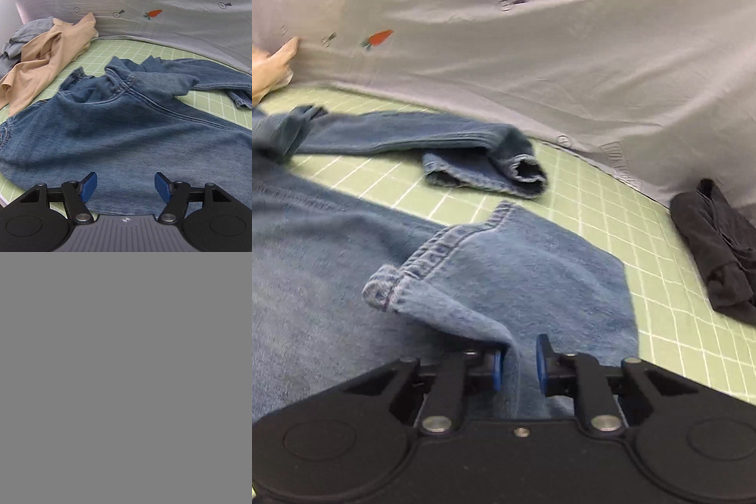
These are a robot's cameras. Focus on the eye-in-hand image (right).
[request] quick q: the jeans at pixel (304, 279) under 340 millimetres from the cam?
[reply] yep
[request] Tell me if the point at (610, 467) is farther away than the point at (729, 357).
[reply] nope
[request] Find out if the point at (338, 440) is farther than 20 millimetres from the camera
[reply] yep
[request] Give the depth of the point at (318, 300) relative to the camera. Report lengths in millimetres. A rough figure will do. Just the number.
[reply] 154
[request] The point at (392, 119) or the point at (740, 360): which one is nearer the camera?
[reply] point at (740, 360)
[request] please estimate depth for the point at (397, 214)
Report lengths in millimetres. A rough figure will do. Just the number.
[reply] 255
[request] Can you estimate how far the point at (318, 300) is from the jeans at pixel (304, 279) (millimetres)? A rough figure will do. Just the number.
[reply] 22
